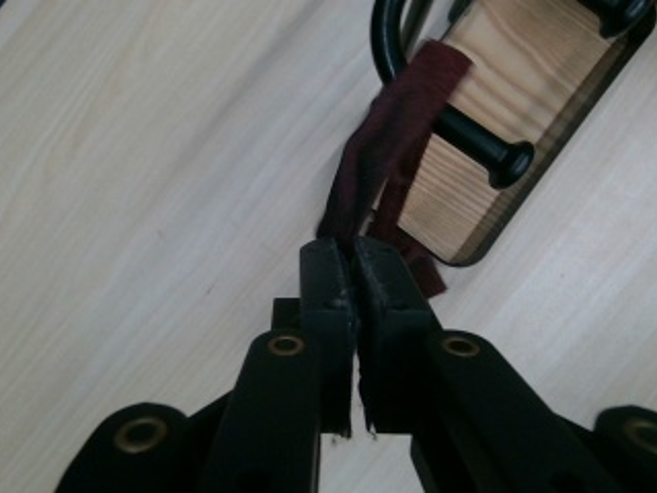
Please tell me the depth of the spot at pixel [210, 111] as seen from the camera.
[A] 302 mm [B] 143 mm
[A]
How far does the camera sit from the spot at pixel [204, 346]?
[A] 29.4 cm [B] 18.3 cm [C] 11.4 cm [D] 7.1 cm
[A]
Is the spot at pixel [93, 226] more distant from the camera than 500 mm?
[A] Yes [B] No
[B]
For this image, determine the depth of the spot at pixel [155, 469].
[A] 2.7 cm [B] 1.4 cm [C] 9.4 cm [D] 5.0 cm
[D]
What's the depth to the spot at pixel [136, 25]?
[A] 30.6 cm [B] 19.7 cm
[A]
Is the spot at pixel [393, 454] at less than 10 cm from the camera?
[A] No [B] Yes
[A]
